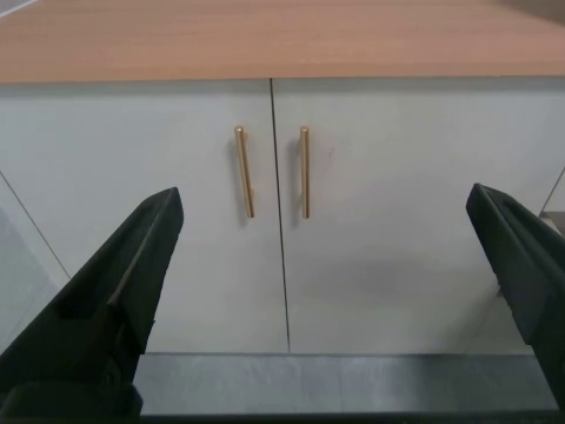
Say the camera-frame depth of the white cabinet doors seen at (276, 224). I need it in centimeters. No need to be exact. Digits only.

58

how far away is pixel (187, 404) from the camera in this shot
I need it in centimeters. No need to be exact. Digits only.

90

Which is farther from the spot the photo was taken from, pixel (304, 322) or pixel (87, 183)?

pixel (304, 322)

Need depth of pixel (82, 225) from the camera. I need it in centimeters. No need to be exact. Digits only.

58

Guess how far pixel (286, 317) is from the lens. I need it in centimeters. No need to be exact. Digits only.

76

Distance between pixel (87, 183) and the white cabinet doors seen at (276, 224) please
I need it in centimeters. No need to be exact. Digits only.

27

